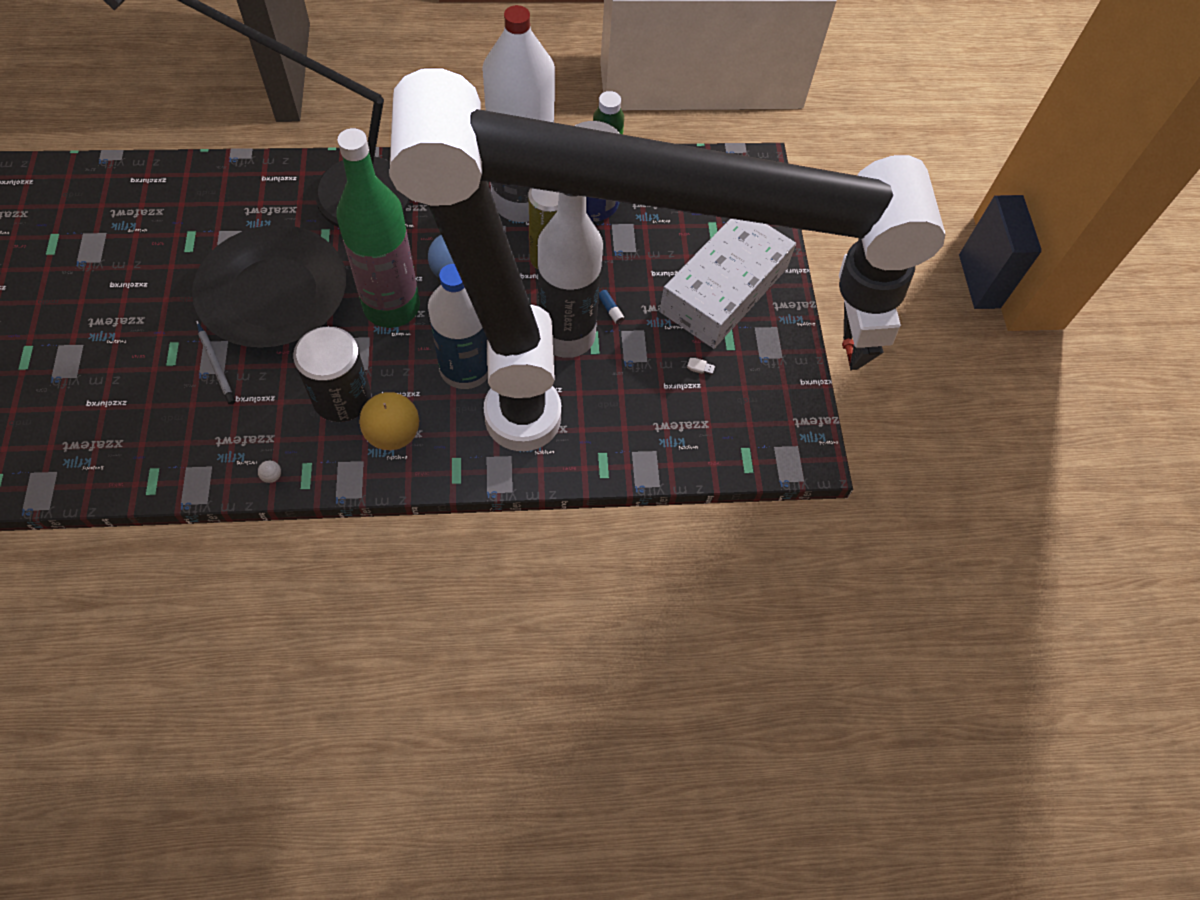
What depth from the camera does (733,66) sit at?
2543 mm

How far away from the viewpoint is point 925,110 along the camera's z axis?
8.912ft

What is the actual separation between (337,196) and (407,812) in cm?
112.7

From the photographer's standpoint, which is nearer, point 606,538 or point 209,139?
point 606,538

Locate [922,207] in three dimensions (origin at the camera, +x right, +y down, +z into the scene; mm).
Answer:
(296, -222, 894)

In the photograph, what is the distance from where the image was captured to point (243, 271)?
1.315 metres

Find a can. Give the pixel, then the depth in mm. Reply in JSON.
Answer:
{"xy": [332, 373], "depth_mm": 1128}

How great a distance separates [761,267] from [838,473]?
0.293 m

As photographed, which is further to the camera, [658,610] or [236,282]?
[658,610]

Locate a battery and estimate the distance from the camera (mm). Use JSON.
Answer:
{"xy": [611, 307], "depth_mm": 1307}

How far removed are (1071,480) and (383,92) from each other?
6.564 ft

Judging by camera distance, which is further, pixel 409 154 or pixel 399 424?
pixel 399 424

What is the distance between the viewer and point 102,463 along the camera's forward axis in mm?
1182

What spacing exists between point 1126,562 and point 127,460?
1975 mm

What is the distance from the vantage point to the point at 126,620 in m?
1.956

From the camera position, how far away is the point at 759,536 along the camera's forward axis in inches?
83.02

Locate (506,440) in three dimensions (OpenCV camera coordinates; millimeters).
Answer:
(-115, -12, 1196)

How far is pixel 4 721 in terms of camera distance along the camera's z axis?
185.7 centimetres

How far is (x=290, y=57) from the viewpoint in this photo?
1.193 m
